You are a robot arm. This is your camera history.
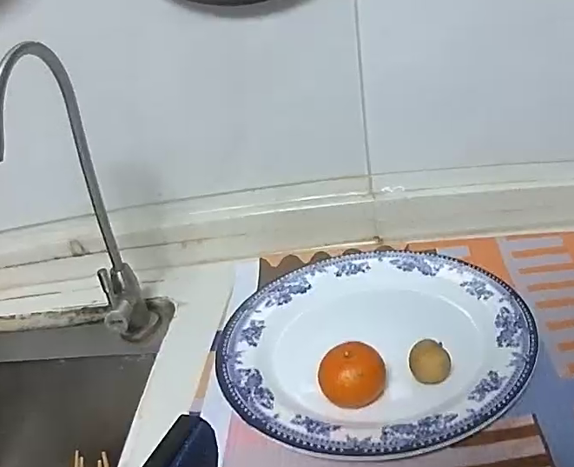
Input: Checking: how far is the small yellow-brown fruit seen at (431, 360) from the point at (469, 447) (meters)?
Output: 0.059 metres.
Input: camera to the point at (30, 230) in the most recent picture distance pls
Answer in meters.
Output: 0.538 metres.
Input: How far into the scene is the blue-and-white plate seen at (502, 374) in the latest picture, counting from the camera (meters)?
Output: 0.295 metres.
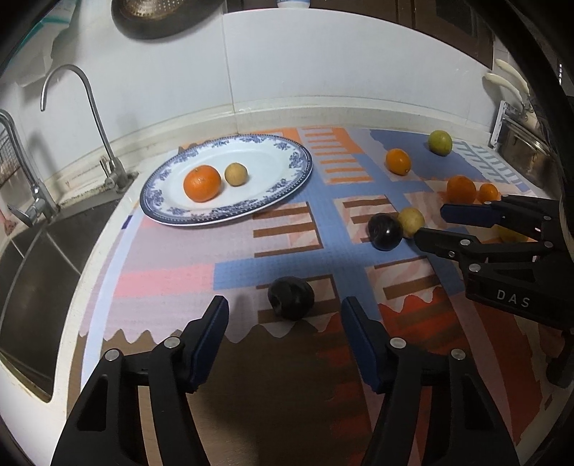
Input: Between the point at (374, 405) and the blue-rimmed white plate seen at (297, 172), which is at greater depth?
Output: The blue-rimmed white plate seen at (297, 172).
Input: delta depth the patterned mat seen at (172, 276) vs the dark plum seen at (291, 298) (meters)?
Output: 0.040 metres.
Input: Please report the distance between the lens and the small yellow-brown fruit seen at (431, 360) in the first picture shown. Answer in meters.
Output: 0.306 metres.
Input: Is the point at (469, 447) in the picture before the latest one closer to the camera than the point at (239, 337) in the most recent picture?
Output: No.
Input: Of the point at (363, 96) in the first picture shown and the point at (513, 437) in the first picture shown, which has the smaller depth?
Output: The point at (513, 437) in the first picture shown.
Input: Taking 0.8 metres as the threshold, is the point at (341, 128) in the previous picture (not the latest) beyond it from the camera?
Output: No.
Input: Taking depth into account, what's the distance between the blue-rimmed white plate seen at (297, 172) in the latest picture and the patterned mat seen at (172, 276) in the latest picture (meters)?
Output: 0.163 metres.
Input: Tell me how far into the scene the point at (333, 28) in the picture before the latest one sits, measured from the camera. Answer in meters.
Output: 0.422 metres.
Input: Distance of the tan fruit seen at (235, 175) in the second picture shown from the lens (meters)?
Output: 0.222 metres.
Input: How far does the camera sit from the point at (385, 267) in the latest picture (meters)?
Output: 0.154 metres.
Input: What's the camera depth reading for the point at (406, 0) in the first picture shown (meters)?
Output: 0.405 metres.
